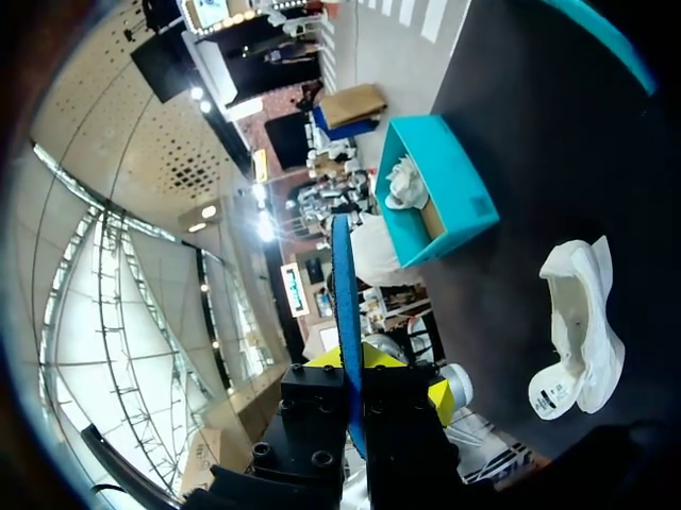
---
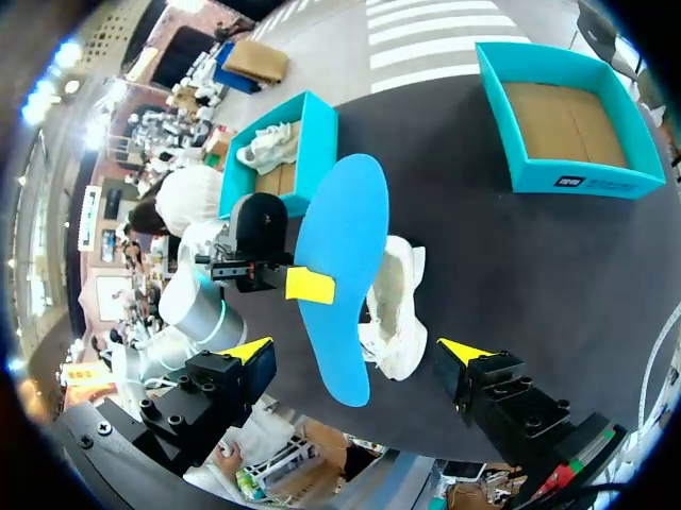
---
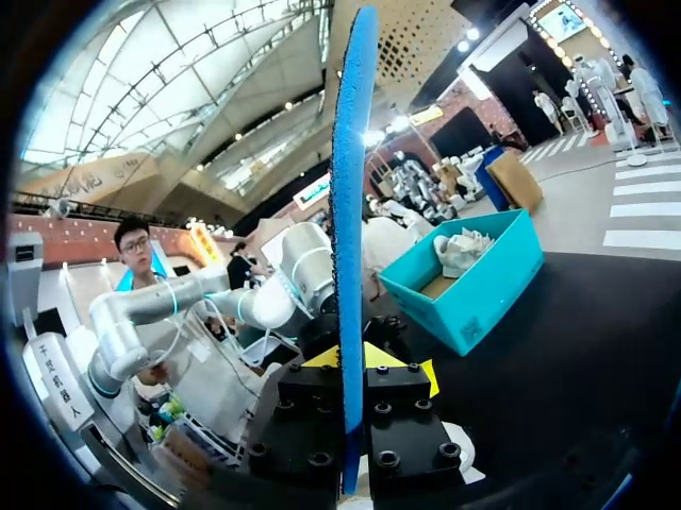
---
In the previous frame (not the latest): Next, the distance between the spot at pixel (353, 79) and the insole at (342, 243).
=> Around 78.7 inches
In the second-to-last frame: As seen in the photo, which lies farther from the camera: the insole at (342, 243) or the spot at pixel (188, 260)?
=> The spot at pixel (188, 260)
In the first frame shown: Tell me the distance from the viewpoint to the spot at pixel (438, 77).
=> Around 47.1 inches
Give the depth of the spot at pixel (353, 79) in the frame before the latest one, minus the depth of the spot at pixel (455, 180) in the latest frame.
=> -121.0 inches
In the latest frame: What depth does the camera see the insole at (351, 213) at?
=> Around 2.2 inches
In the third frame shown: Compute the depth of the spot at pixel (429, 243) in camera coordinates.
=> Around 28.0 inches
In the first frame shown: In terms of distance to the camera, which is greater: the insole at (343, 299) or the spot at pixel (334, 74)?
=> The spot at pixel (334, 74)
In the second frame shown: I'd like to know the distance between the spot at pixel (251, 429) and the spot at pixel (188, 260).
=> Around 30.2 inches
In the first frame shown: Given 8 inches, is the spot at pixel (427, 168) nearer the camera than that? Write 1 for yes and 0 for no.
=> 0
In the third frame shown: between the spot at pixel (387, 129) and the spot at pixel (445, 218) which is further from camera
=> The spot at pixel (387, 129)
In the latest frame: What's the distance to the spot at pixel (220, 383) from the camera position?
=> Around 26.9 inches
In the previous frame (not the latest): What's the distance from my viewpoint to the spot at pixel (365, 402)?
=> Around 8.1 inches
